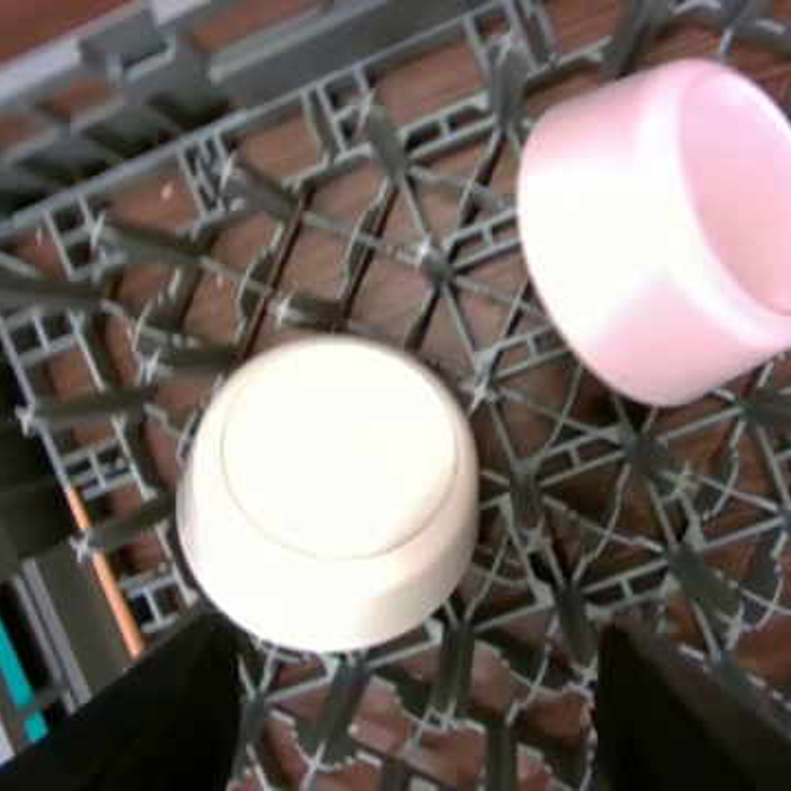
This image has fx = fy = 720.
Suppose you drive the end effector forward by 610 mm. Would you still come up short of the grey dish rack at (225, 240)? Return a boolean. Answer: false
How far is it, along the gripper's heading, from the fingertips to the pale pink bowl at (673, 205)? Answer: 132 mm
Along the gripper frame's vertical axis, how far is the pale pink bowl at (673, 205) from where the gripper points? Answer: up 36 mm
Identify whether the pale pink bowl at (673, 205) is left or right of the gripper in the image. Answer: right
Check: the grey dish rack at (225, 240) lies to the left of the end effector? Return a boolean. Answer: true
